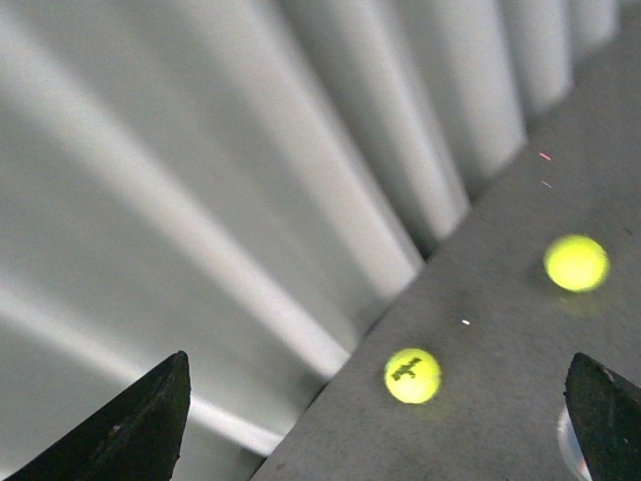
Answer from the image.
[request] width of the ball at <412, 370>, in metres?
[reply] 0.070 metres
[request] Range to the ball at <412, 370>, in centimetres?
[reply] 57.6 centimetres
